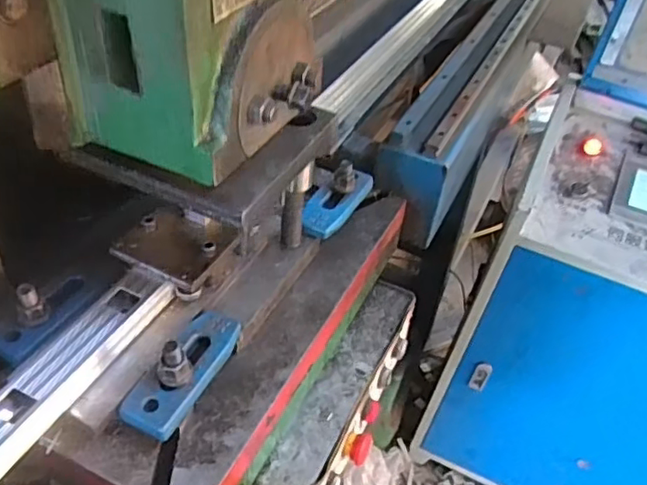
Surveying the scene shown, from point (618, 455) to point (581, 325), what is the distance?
0.320 m

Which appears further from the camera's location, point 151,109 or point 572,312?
point 572,312

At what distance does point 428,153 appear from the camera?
81.4 cm

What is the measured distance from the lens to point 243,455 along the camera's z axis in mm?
581

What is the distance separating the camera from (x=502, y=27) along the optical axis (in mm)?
1103

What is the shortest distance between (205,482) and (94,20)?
38.4 cm

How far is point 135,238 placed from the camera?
632 mm

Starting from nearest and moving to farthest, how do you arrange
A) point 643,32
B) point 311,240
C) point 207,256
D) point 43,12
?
1. point 43,12
2. point 207,256
3. point 311,240
4. point 643,32

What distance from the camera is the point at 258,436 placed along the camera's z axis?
0.589 metres

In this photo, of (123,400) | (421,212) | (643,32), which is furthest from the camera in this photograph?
(643,32)

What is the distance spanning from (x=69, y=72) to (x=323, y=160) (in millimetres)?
444

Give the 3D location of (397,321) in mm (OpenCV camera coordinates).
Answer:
(98, 105, 819)

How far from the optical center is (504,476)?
136.6cm

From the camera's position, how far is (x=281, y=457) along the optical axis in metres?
0.662

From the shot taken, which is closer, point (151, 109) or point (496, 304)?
point (151, 109)

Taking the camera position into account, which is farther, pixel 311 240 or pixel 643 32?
pixel 643 32

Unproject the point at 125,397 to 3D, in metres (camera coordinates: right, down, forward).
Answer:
(-0.177, 0.138, 0.545)

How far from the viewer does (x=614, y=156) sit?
1052 millimetres

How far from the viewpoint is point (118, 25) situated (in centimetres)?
44.5

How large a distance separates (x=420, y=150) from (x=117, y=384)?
480 mm

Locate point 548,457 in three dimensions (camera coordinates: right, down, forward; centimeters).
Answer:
(45.8, 43.8, 125.8)

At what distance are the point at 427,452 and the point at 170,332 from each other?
0.988 m

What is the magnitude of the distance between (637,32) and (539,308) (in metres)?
0.475
